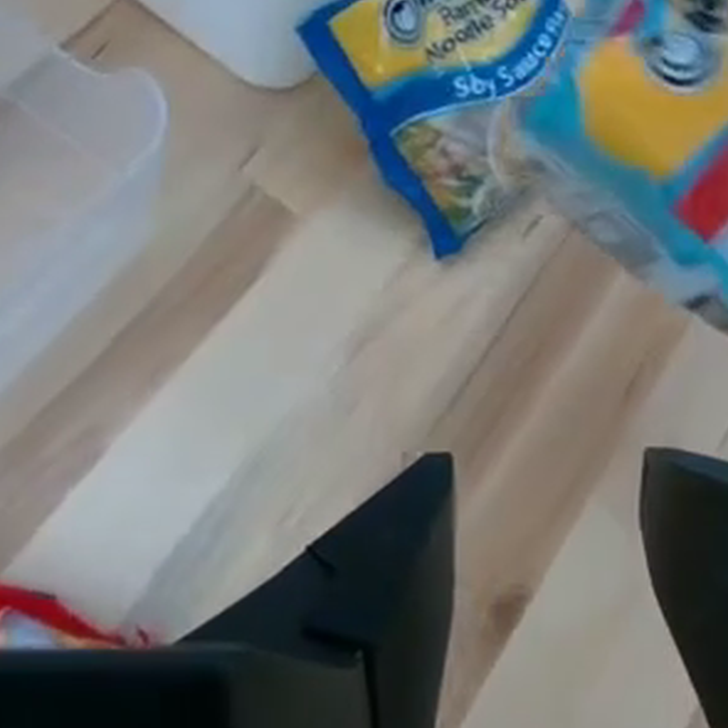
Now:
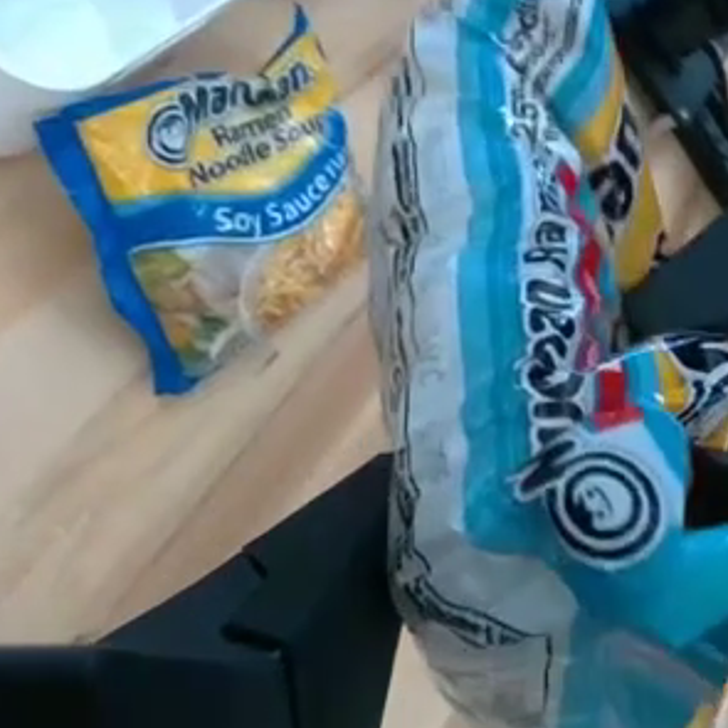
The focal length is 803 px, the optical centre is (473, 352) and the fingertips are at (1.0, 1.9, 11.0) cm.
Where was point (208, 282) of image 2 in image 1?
[459, 144]
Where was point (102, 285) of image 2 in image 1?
[375, 165]
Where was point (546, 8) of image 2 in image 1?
out of view
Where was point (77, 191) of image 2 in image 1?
[341, 84]
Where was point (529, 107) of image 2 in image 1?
out of view
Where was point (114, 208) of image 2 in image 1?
[372, 94]
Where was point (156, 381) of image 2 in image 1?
[435, 247]
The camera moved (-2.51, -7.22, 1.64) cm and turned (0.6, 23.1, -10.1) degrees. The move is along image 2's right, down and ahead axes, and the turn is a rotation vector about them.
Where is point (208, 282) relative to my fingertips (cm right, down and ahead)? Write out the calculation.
Match in image 1: (459, 144)
Lens distortion: small
With the camera's turn undone = (459, 144) rotated by (-0.6, -23.1, 10.1) degrees = (158, 106)
Shift in y = 106 − 282 = -176 px
Pixels from centre = 106 − 352 = -246 px
Depth = (focal length × move down − pixels from centre × move ahead) ÷ shift = (803 × (-7.22) − (-246) × 1.64) ÷ (-176) = (-5797.66 − (-403.44)) ÷ (-176) = -5394.22 ÷ (-176) = 30.6 cm
Right of the camera = (x − centre x) × depth ÷ focal length = (208 − 473) × 30.6 ÷ 803 = -10.1 cm
Down from the camera = (y − centre y) × depth ÷ focal length = (282 − 352) × 30.6 ÷ 803 = -2.7 cm
From the fingertips = (right, down, depth) − fingertips = (-10.1, -2.7, 30.6) − (1.0, 1.9, 11.0) = (-11.1, -4.6, 19.6) cm
Between the fingers? no
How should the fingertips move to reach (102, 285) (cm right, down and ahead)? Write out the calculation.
Match in image 1: (375, 165)
Lens distortion: small
With the camera's turn undone = (375, 165) rotated by (-0.6, -23.1, 10.1) degrees = (53, 102)
Shift in y = 102 − 285 = -183 px
Pixels from centre = 102 − 352 = -250 px
Depth = (focal length × move down − pixels from centre × move ahead) ÷ shift = (803 × (-7.22) − (-250) × 1.64) ÷ (-183) = (-5797.66 − (-410)) ÷ (-183) = -5387.66 ÷ (-183) = 29.4 cm
Right of the camera = (x − centre x) × depth ÷ focal length = (102 − 473) × 29.4 ÷ 803 = -13.6 cm
Down from the camera = (y − centre y) × depth ÷ focal length = (285 − 352) × 29.4 ÷ 803 = -2.5 cm
From the fingertips = (right, down, depth) − fingertips = (-13.6, -2.5, 29.4) − (1.0, 1.9, 11.0) = (-14.6, -4.4, 18.4) cm
Between the fingers? no
